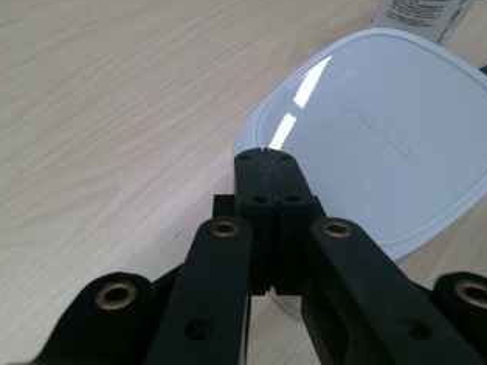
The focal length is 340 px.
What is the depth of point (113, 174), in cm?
25.0
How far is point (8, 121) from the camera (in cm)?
27.2
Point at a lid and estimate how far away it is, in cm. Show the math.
Position in the image: (396, 125)
Edge pixels: (296, 71), (481, 194)
Span in the image = sqrt((481 - 296)**2 + (194 - 71)**2) = 222 px
Real span ~ 6.6 cm
Depth = focal length * real span / span in the image = 340 * 6.6 / 222 = 10.1 cm
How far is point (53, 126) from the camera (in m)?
0.272
